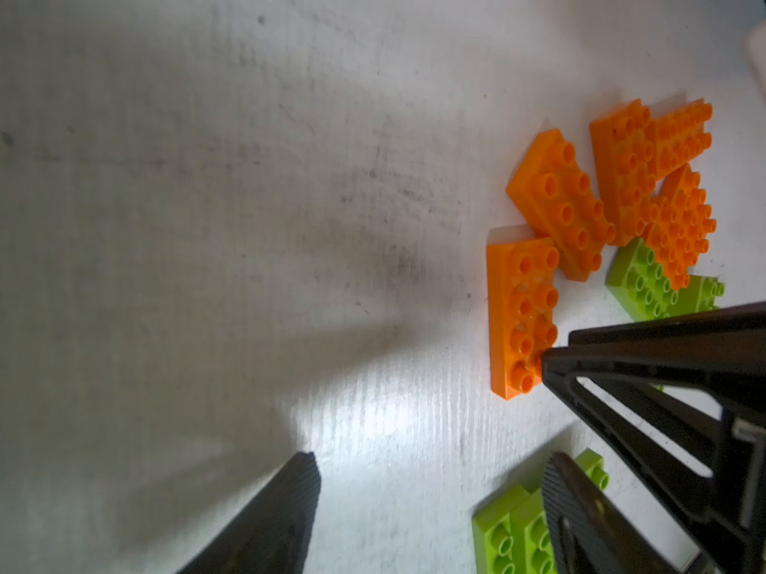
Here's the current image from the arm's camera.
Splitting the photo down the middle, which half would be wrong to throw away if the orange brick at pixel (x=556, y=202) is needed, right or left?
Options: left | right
right

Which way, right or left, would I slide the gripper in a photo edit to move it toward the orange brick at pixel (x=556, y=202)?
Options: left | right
right

